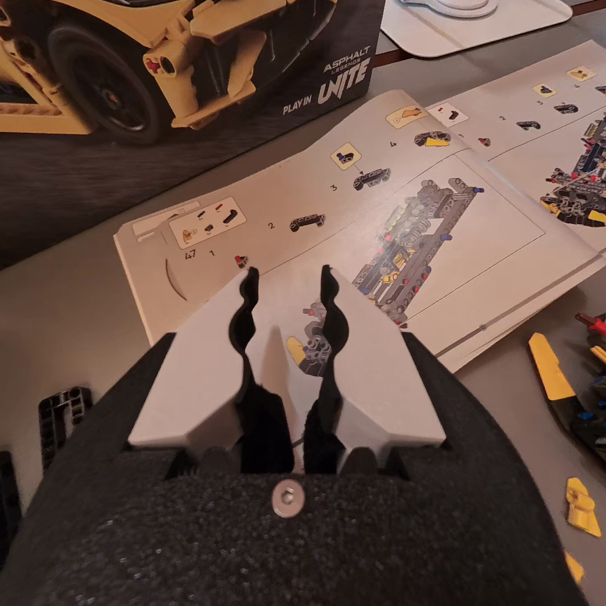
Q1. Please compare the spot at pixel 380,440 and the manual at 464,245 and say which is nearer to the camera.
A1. spot at pixel 380,440

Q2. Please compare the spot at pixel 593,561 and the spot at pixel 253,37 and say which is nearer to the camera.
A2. spot at pixel 593,561

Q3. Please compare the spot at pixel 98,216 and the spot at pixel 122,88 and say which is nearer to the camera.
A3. spot at pixel 122,88

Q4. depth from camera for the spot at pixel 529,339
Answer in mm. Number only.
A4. 177

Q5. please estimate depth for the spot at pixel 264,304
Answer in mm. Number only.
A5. 187

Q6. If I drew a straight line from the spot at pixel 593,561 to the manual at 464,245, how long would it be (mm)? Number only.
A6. 170

